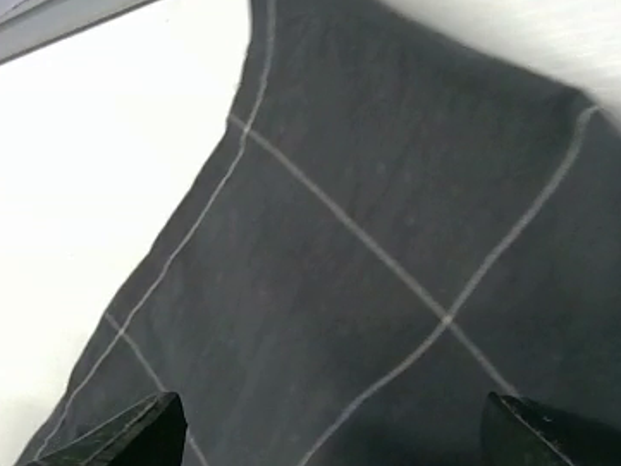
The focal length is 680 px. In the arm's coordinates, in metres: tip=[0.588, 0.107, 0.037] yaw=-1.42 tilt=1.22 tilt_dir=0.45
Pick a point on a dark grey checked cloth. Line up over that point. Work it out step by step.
Dark grey checked cloth: pixel (417, 229)
Going straight down, the gripper lands at: (395, 417)
Error right in the picture ≈ 0.008 m
Error up in the picture ≈ 0.046 m
Picture right, in the arm's axes = (cos(yaw), sin(yaw)) = (cos(-1.42), sin(-1.42)) = (0.150, -0.989)
Picture up, in the arm's axes = (-sin(yaw), cos(yaw)) = (0.989, 0.150)
Move = error right × picture right + error up × picture up = 0.008 × (0.150, -0.989) + 0.046 × (0.989, 0.150) = (0.047, -0.001) m
Goal = tip + move = (0.588, 0.107) + (0.047, -0.001) = (0.635, 0.106) m
Length of the move = √(0.047² + (-0.001)²) = 0.047 m
Lined up before the move (within 0.02 m)? 0.047 ≥ 0.02, so no
